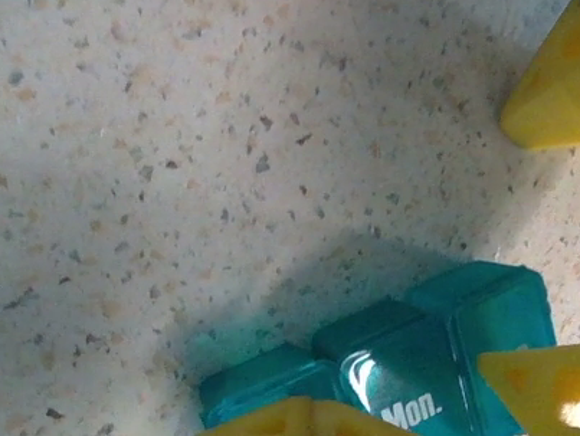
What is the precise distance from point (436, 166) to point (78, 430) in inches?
4.25

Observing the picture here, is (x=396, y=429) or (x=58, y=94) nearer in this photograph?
(x=396, y=429)

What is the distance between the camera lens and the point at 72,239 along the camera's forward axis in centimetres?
12.0

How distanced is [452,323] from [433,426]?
2.4cm

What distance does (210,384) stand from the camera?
0.417ft

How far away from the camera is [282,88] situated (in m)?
0.133

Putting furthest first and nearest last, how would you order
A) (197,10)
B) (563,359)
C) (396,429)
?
1. (197,10)
2. (563,359)
3. (396,429)

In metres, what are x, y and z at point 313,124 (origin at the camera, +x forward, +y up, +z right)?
(0.136, 0.023, 0.006)

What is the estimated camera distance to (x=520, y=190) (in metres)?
0.158

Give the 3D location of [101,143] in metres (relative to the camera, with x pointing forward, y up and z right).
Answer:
(0.121, 0.016, -0.040)

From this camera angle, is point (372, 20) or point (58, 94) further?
point (372, 20)

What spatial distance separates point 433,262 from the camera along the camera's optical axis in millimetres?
150

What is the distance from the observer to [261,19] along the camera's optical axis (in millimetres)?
130

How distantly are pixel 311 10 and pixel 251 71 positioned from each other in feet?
0.070

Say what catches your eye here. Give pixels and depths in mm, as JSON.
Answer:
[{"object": "dark-teal pill box", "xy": [418, 363], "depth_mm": 126}]

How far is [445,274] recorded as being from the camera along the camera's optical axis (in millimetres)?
149

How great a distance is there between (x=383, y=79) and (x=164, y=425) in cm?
9.9

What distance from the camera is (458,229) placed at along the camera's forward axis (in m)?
0.152
